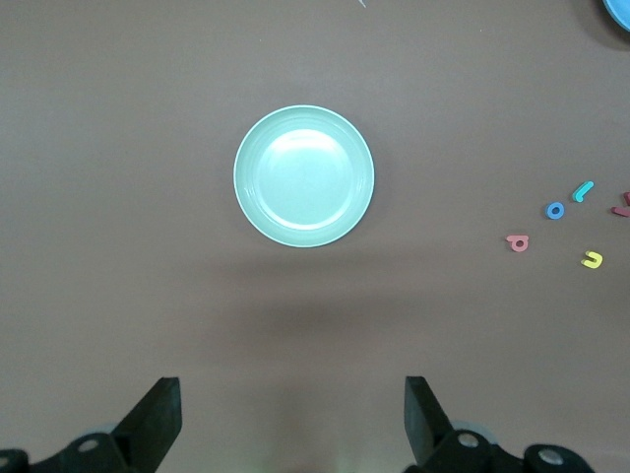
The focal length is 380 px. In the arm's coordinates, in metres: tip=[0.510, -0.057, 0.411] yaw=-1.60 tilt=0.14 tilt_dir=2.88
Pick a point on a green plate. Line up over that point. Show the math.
Green plate: at (302, 167)
Spot straight below the gripper: (319, 222)
Offset right in the image ≈ -0.022 m
Offset up in the image ≈ 0.080 m
Image right, in the arm's axes = (cos(yaw), sin(yaw)) = (cos(-1.60), sin(-1.60)) = (-0.029, -1.000)
Image up, in the arm's axes = (-sin(yaw), cos(yaw)) = (1.000, -0.029)
Move = offset right × image right + offset up × image up = -0.022 × (-0.029, -1.000) + 0.080 × (1.000, -0.029) = (0.081, 0.020) m
Target = tip + move = (0.510, -0.057) + (0.081, 0.020) = (0.591, -0.037) m
Length of the move = √(0.081² + 0.020²) = 0.083 m
Lined up already (within 0.02 m)? 0.083 ≥ 0.02, so no
